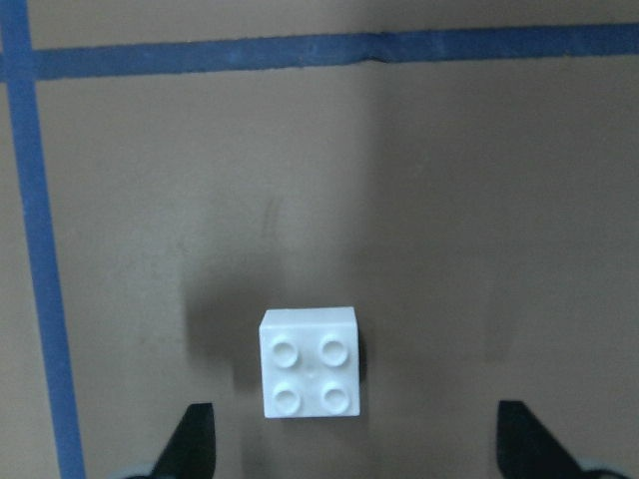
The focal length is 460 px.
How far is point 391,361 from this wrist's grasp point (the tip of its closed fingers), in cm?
2.2

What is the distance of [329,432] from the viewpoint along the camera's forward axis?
6.91 inches

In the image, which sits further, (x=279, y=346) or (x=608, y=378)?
(x=608, y=378)

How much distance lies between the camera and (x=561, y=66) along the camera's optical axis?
156mm

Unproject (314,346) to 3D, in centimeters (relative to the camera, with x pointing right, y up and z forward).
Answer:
(-0.3, -3.4, 15.1)

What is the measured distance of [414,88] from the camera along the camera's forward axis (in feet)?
0.52

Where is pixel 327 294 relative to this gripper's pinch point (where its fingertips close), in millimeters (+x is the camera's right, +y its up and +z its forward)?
(-10, 38, 8)

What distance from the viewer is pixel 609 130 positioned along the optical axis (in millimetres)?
159

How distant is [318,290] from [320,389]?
0.04 metres

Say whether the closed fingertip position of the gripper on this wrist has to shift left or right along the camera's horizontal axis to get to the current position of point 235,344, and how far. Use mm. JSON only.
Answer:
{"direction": "left", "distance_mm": 45}

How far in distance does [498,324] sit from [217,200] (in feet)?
0.36

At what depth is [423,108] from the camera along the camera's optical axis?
0.520 ft

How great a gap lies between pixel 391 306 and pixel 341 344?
0.03 metres

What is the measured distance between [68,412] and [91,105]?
0.374 feet

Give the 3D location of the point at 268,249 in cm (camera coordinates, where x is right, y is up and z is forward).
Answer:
(-1.9, -0.3, 16.6)

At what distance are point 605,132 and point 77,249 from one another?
0.624 ft

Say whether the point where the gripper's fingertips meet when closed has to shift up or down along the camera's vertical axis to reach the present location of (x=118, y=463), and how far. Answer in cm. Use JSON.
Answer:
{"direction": "down", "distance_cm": 2.8}

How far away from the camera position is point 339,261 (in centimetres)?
16.6

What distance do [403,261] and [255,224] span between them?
0.06 metres

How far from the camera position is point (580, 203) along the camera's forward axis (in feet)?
0.53

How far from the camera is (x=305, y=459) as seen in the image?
0.18 meters

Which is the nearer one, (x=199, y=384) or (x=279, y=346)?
(x=279, y=346)

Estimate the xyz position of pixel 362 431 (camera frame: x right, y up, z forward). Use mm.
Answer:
(15, -72, 175)

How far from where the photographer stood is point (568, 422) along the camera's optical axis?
173 millimetres
